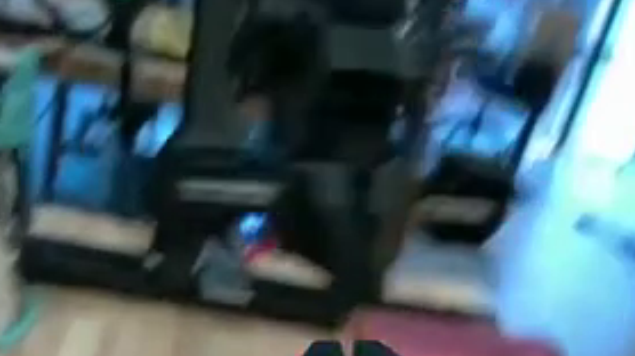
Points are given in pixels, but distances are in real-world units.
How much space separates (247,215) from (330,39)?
0.103 meters

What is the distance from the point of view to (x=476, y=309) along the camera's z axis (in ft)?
2.952

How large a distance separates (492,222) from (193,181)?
0.171 metres

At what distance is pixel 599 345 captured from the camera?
9.743 feet

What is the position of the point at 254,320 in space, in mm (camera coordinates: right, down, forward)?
(-66, 148, 758)

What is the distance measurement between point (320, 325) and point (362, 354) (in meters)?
0.687

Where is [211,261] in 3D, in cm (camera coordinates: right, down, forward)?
(-11.3, 8.9, 78.2)

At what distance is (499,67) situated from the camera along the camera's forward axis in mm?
4772

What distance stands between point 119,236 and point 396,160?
0.521 meters

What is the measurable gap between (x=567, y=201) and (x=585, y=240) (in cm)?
42.6

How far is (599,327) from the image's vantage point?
3.139 metres

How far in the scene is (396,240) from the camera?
1.201 feet

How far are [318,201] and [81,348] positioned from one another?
0.365 metres

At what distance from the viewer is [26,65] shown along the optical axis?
0.582 meters

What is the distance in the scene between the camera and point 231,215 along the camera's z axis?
0.394 metres

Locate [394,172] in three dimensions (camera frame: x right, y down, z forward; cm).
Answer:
(3.8, -0.2, 38.4)

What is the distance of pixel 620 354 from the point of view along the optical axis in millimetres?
2929

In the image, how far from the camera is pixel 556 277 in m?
3.554
